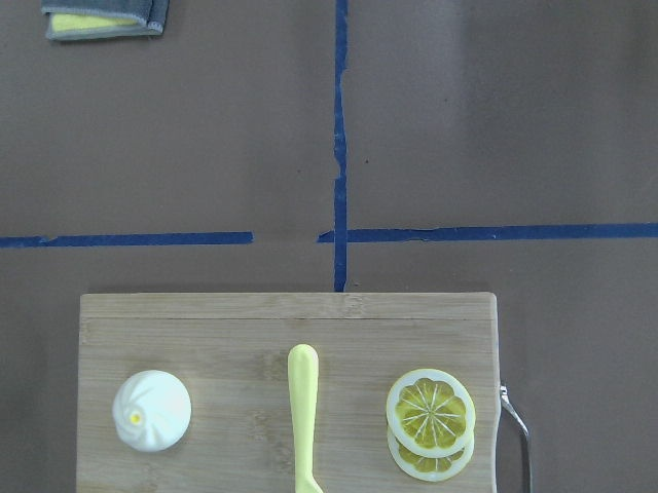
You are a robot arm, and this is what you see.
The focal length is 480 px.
| lens-to-surface at column 31, row 137 distance | 437 mm |
| the surface at column 61, row 90 ↔ the surface at column 312, row 417 distance | 364 mm |
| the surface at column 572, row 255 camera distance | 332 mm |
| the surface at column 616, row 42 depth | 334 mm |
| the surface at column 616, row 42 → the surface at column 572, row 255 length | 154 mm |
| measured depth of the surface at column 380, row 453 | 334 mm |
